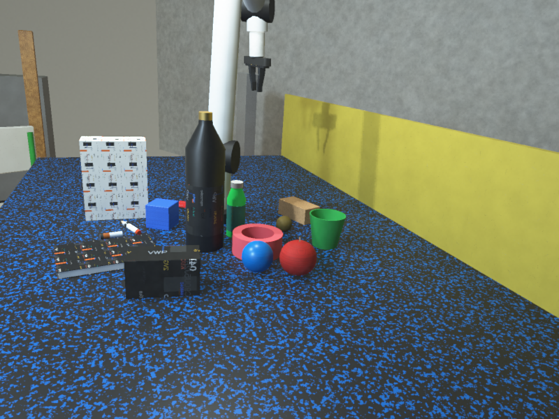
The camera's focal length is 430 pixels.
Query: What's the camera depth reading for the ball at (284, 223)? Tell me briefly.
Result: The ball at (284, 223) sits 111.2 cm from the camera.
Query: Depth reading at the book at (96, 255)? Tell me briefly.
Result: The book at (96, 255) has a depth from the camera of 90.0 cm.
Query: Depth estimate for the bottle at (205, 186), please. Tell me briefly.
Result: Along the camera's viewing axis, the bottle at (205, 186) is 93.3 cm out.
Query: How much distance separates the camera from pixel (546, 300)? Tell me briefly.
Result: In this image, the depth of pixel (546, 300) is roughly 82.5 cm.
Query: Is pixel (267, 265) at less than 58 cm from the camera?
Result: No.
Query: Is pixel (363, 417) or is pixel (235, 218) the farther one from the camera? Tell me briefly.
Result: Of pixel (363, 417) and pixel (235, 218), the camera is farther from pixel (235, 218).
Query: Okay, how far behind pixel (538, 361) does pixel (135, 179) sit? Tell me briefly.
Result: Compared with pixel (538, 361), pixel (135, 179) is farther from the lens by 45.5 cm.
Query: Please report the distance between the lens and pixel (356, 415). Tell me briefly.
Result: The distance from the camera to pixel (356, 415) is 54.5 cm.
